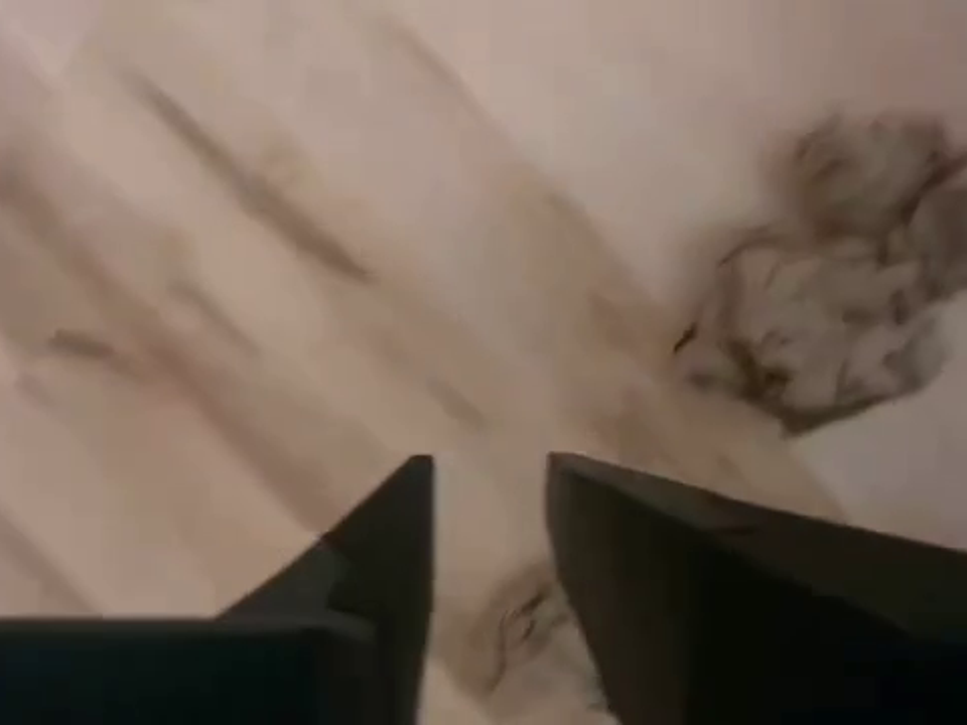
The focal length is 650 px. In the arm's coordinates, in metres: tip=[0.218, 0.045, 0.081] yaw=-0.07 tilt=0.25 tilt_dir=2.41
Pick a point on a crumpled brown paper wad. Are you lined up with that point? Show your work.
Crumpled brown paper wad: at (839, 272)
Spot straight below the gripper: (524, 359)
Gap right in the image ≈ 0.090 m
Gap up in the image ≈ 0.028 m
Image right, in the arm's axes = (cos(yaw), sin(yaw)) = (cos(-0.07), sin(-0.07)) = (0.998, -0.070)
Image up, in the arm's axes = (-sin(yaw), cos(yaw)) = (0.070, 0.998)
Move = gap right * image right + gap up * image up = 0.090 * (0.998, -0.070) + 0.028 * (0.070, 0.998) = (0.092, 0.022) m
Target = tip + move = (0.218, 0.045) + (0.092, 0.022) = (0.310, 0.067) m
Length of the move = sqrt(0.092^2 + 0.022^2) = 0.095 m
Lined up (within 0.02 m)? 0.095 >= 0.02, so no
